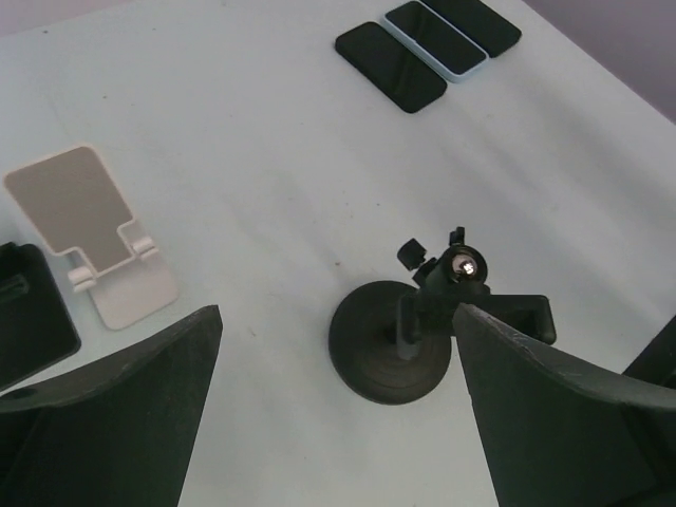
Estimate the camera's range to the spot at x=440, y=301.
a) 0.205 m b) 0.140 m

a)

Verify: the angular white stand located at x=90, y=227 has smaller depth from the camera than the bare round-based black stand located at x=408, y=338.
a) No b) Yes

a)

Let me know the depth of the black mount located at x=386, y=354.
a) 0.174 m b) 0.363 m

b)

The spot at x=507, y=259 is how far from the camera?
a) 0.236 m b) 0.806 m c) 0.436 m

c)

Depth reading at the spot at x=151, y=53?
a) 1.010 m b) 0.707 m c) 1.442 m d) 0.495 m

d)

